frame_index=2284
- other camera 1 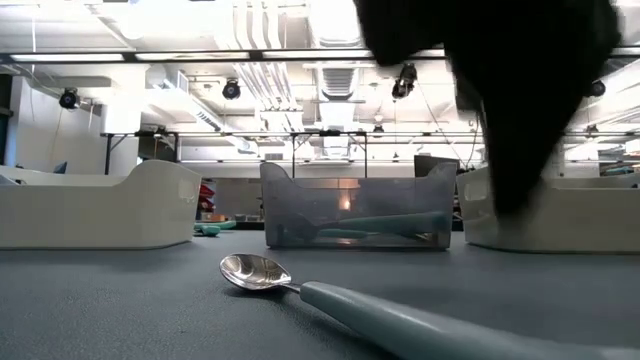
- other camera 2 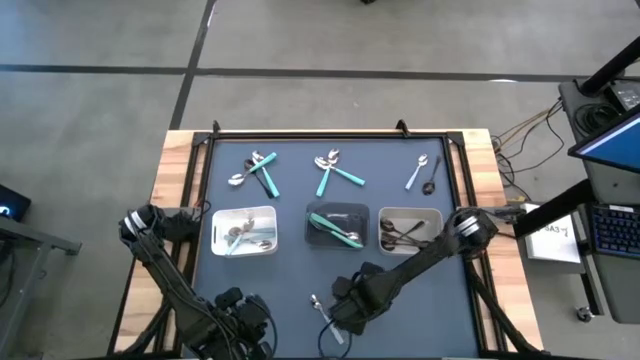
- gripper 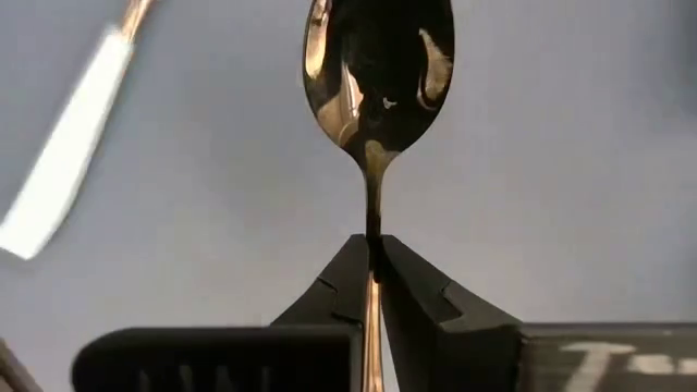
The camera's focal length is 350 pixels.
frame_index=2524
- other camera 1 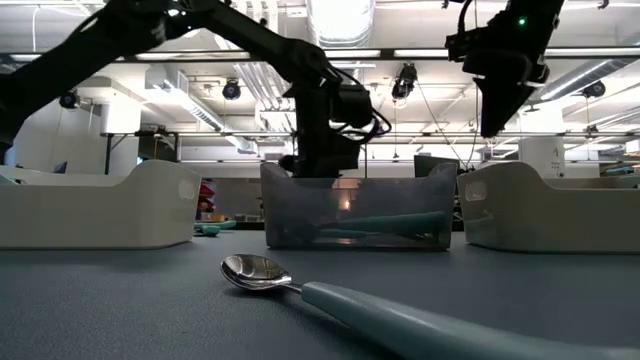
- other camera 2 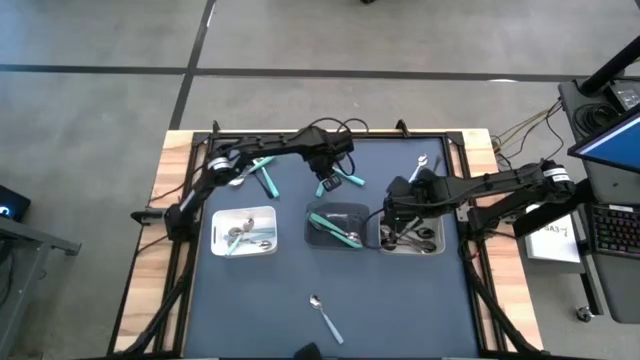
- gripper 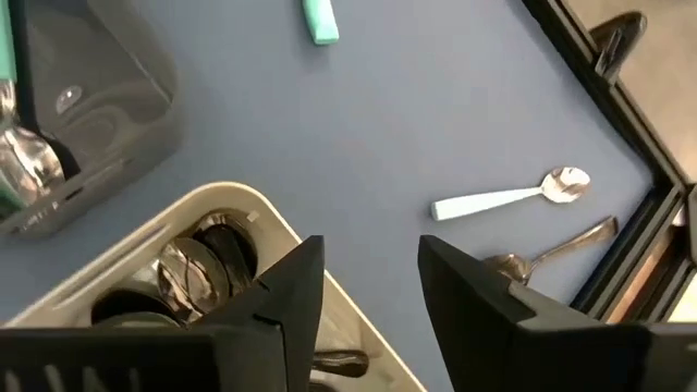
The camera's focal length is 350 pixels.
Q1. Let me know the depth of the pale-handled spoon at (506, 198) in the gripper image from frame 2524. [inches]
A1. 11.4in.

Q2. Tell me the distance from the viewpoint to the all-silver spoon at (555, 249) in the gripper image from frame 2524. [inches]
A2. 11.9in.

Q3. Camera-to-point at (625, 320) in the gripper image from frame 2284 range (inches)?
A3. 6.4in.

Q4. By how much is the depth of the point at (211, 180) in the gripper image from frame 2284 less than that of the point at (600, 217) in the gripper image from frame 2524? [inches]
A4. 7.3in.

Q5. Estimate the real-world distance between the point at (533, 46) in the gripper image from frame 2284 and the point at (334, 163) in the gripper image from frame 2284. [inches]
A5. 3.4in.

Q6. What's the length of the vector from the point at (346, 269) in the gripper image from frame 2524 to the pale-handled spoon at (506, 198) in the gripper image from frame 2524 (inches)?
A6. 5.7in.

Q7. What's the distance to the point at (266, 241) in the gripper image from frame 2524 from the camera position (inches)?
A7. 8.6in.

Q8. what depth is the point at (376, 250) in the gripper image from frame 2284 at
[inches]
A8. 3.9in.

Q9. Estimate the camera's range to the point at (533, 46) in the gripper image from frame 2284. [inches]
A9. 5.2in.

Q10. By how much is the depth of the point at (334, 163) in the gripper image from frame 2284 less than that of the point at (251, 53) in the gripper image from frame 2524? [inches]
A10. 4.2in.

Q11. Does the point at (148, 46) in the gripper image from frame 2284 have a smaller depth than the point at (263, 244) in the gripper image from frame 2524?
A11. Yes.

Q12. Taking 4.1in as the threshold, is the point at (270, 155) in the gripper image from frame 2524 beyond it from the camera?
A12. Yes.

